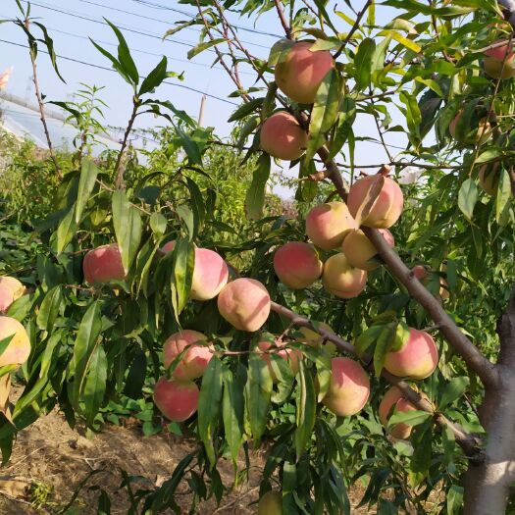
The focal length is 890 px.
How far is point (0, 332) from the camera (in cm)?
114.6
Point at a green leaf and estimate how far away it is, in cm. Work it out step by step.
Pixel: (210, 405)
Edges: (211, 467), (213, 356)
Size in the image = sqrt((213 - 211)^2 + (467 - 356)^2) = 111 px
Actual size: about 13.8 cm
Depth = focal length * actual size / size in the image = 890 * 13.8 / 111 = 110.6 cm
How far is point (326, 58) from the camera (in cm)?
115.3
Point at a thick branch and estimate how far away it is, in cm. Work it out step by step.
Pixel: (390, 379)
Edges: (273, 302), (481, 451)
Size in the image = sqrt((481 - 273)^2 + (451 - 302)^2) = 256 px
Actual size: about 38.5 cm
Depth = focal length * actual size / size in the image = 890 * 38.5 / 256 = 133.8 cm
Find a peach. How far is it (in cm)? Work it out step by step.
Pixel: (303, 72)
Edges: (287, 96), (318, 51)
Size in the image = sqrt((318 - 287)^2 + (96 - 51)^2) = 55 px
Actual size: about 7.0 cm
Depth = focal length * actual size / size in the image = 890 * 7.0 / 55 = 113.3 cm
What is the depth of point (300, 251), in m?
1.405
